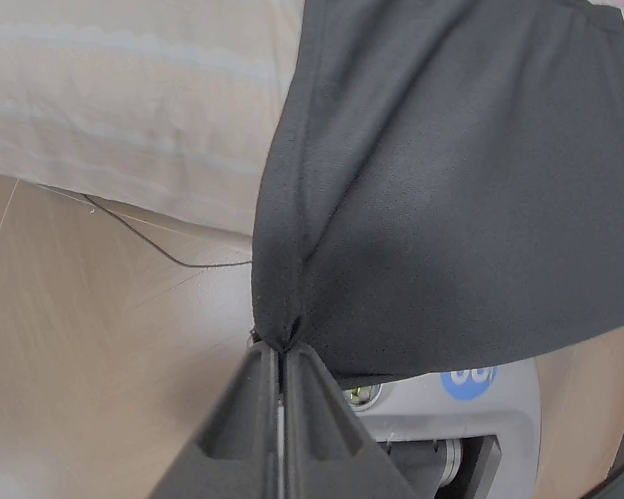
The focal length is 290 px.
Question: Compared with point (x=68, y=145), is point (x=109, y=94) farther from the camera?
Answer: no

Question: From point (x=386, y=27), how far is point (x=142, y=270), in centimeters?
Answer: 58.0 cm

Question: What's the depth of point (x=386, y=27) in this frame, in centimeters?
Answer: 17.2 cm

